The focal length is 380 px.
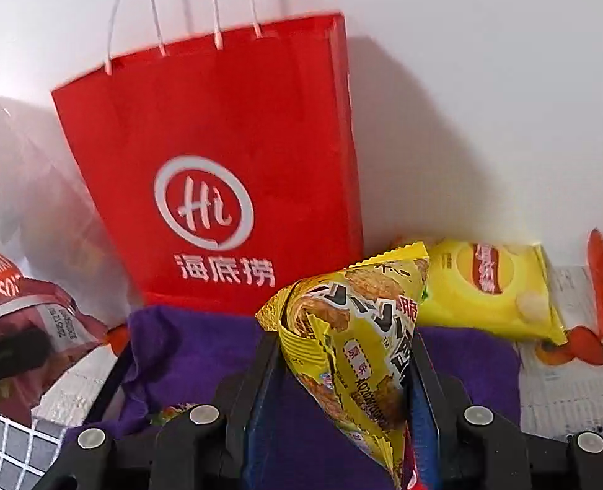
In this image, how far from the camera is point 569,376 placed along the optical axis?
27.1 cm

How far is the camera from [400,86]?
0.307 metres

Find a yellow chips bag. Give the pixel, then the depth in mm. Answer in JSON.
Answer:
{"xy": [489, 283], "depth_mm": 326}

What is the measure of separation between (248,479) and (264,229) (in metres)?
0.229

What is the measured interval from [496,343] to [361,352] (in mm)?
253

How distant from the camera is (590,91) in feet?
0.855

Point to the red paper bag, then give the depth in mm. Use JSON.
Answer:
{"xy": [223, 159], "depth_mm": 254}

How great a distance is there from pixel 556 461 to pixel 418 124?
31.6 cm

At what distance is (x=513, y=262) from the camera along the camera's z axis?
338 mm

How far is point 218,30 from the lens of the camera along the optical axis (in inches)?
11.24

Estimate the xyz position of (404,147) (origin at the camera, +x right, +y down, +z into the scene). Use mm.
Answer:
(96, -92, 342)

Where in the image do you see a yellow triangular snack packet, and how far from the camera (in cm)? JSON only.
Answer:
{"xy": [365, 345], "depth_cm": 8.9}

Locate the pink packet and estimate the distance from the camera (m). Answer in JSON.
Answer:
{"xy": [37, 320], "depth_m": 0.153}

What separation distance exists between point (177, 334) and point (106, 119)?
221 millimetres

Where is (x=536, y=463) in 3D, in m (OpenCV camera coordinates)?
(0.046, 0.045, 0.058)

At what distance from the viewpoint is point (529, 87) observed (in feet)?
0.909

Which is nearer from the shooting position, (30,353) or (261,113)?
(30,353)

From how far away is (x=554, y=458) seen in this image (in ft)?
0.189

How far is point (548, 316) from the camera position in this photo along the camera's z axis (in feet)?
0.984

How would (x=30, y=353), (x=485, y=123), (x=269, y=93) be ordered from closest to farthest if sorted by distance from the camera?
(x=30, y=353), (x=269, y=93), (x=485, y=123)

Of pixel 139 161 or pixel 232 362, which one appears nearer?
pixel 139 161
